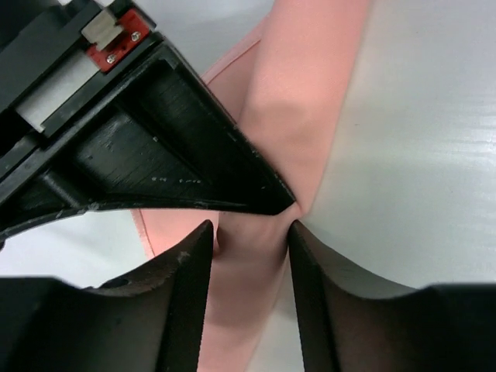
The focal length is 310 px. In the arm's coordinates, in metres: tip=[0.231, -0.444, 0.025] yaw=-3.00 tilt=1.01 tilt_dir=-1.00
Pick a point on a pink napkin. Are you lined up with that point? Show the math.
Pink napkin: at (281, 81)
Where the gripper would land, going straight down: (248, 225)
Offset right in the picture ≈ 0.021 m
Offset up in the picture ≈ 0.065 m
Picture right, in the arm's axes = (cos(yaw), sin(yaw)) = (cos(-3.00), sin(-3.00)) = (-0.990, -0.141)
Picture up, in the arm's axes = (-sin(yaw), cos(yaw)) = (0.141, -0.990)
Move = offset right * picture right + offset up * picture up = 0.021 * (-0.990, -0.141) + 0.065 * (0.141, -0.990) = (-0.012, -0.067) m
Goal = tip + move = (0.231, -0.444) + (-0.012, -0.067) = (0.219, -0.511) m
Distance to move = sqrt((-0.012)^2 + (-0.067)^2) = 0.068 m
Lined up (within 0.02 m)? 0.068 >= 0.02, so no
